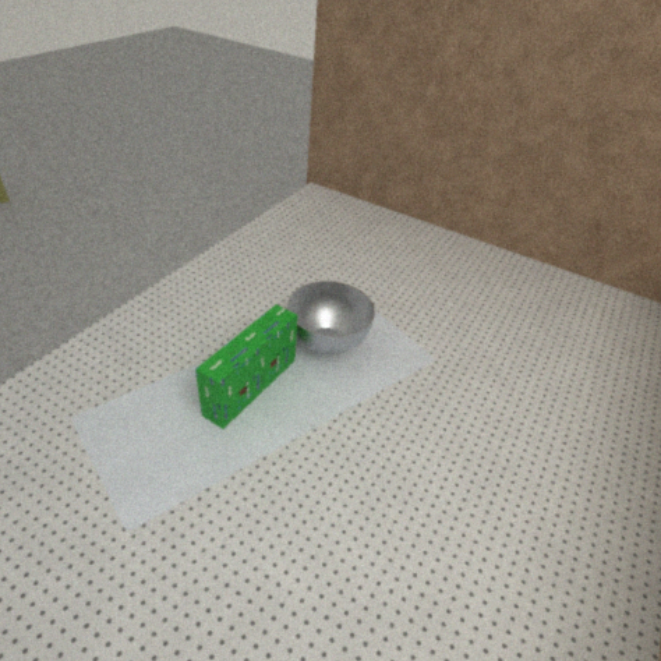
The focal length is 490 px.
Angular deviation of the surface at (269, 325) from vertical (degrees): 89
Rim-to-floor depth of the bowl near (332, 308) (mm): 71
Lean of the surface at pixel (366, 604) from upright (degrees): 90
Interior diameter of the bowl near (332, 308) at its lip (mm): 136
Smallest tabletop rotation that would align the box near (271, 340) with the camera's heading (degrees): 28
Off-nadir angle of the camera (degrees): 49
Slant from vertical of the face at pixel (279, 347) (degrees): 0
